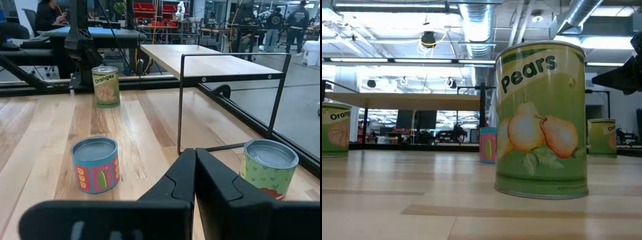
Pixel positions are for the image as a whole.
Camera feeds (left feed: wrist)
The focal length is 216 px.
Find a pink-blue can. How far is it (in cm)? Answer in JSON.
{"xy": [95, 163], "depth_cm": 28.8}
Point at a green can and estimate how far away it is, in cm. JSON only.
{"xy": [269, 167], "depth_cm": 25.0}
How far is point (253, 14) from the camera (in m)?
4.155
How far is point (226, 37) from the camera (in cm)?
462.6
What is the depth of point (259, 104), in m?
3.068
